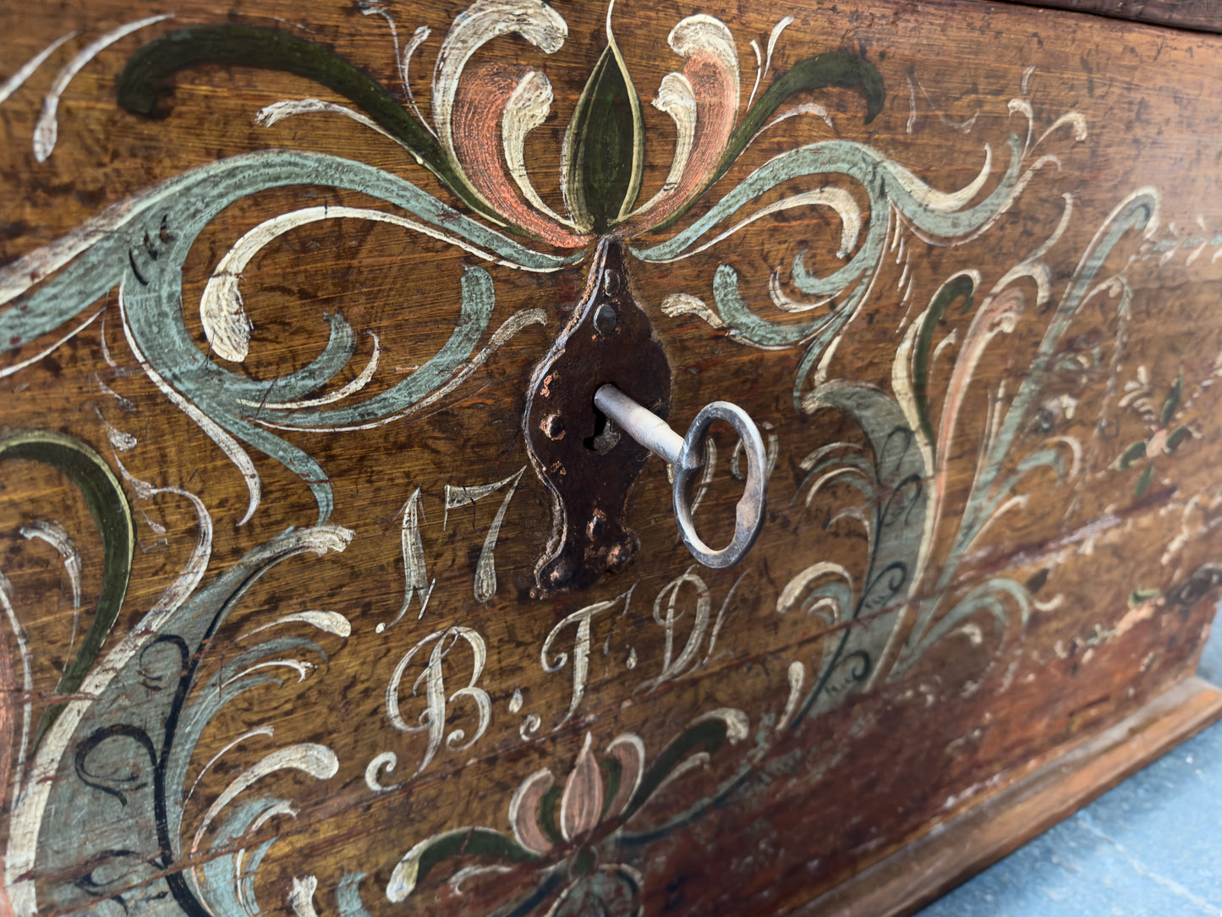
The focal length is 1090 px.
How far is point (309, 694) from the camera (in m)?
0.413
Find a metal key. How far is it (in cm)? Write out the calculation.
Location: (693, 463)
Edges: (614, 386), (758, 535)
Apparent size = √((758 - 614)² + (535 - 386)²) = 207 px
Physical size ≈ 7.1 cm
Distance from the camera = focal length × physical size / apparent size = 1090 × 7.1 / 207 = 37.4 cm
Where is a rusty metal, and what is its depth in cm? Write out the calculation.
Location: (585, 431)
Edges: (573, 588), (615, 241)
Apparent size = √((615 - 573)² + (588 - 241)²) = 350 px
Physical size ≈ 14.0 cm
Distance from the camera = focal length × physical size / apparent size = 1090 × 14.0 / 350 = 43.6 cm
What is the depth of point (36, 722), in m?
0.364
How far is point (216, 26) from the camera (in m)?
0.328
